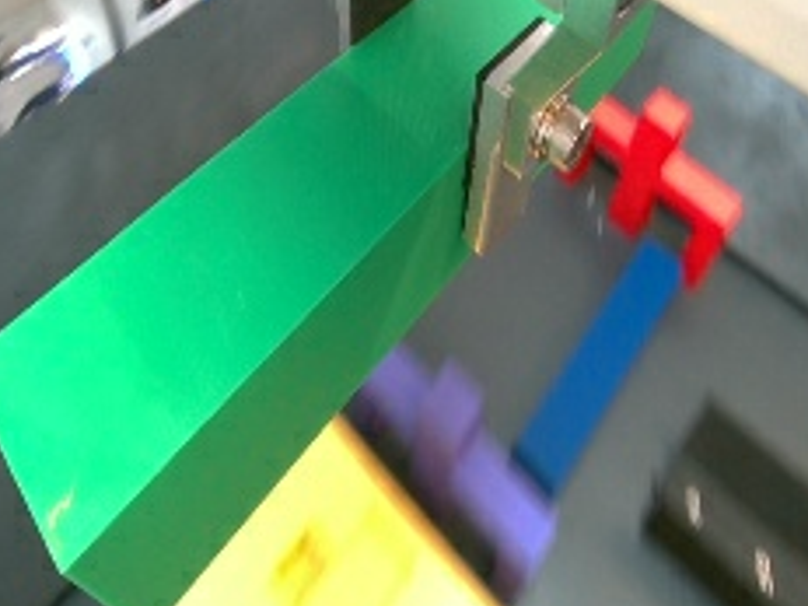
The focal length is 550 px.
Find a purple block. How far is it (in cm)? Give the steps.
Location: (491, 495)
Endpoints: (473, 527), (543, 496)
Span in pixels = sqrt((543 - 473)**2 + (527 - 496)**2) = 77 px
True span ~ 4.6 cm
Distance = focal length * true span / span in pixels = 550 * 4.6 / 77 = 32.9 cm
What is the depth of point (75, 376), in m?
0.107
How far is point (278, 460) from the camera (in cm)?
13.3
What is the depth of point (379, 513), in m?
0.346
